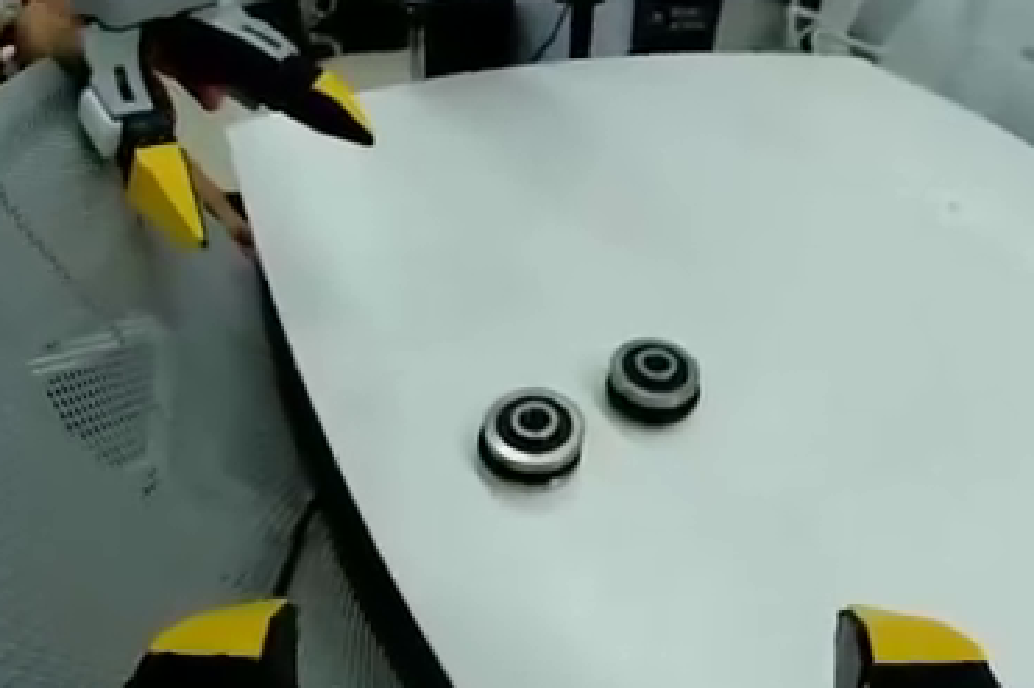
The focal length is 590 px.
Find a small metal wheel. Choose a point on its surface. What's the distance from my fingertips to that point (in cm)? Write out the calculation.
Where the fingertips would meet: at (584, 592), depth ≈ 12.5 cm
Small metal wheel: at (533, 433), depth ≈ 23.4 cm
Ahead = object depth - fingertip depth = 23.4 - 12.5 = 10.9 cm
Right of the fingertips ≈ -1.8 cm
Down from the fingertips ≈ -1.8 cm
Total distance = √(ahead² + right² + down²) = √(10.9² + (-1.8)² + (-1.8)²) = 11.2 cm
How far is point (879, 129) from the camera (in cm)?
67.6
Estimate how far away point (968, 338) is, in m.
0.339
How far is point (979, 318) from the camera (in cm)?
35.9
